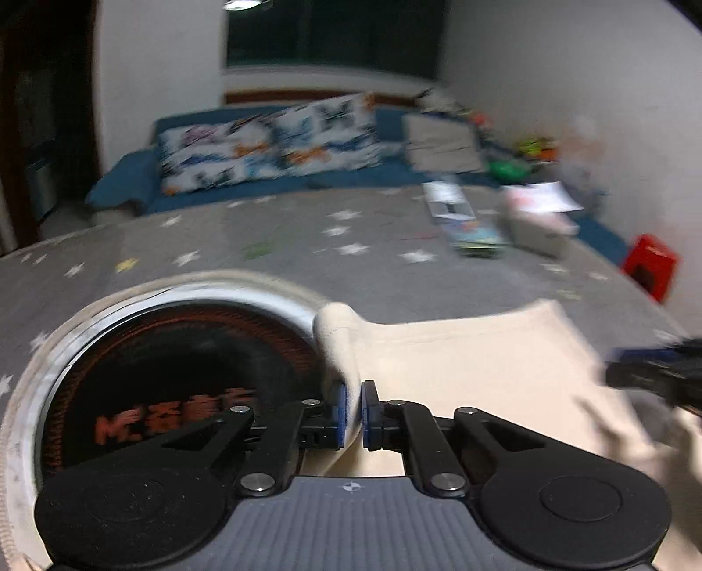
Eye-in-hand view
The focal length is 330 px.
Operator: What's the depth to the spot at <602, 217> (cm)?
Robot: That's 160.5 centimeters.
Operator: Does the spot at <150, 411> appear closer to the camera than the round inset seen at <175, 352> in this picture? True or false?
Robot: true
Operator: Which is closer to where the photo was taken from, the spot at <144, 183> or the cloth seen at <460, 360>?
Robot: the cloth seen at <460, 360>
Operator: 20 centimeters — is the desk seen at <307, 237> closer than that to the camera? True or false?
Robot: false
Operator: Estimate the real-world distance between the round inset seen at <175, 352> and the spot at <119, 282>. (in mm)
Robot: Somewhere around 131 millimeters.
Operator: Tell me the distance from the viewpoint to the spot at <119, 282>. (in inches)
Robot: Looks like 10.6 inches.
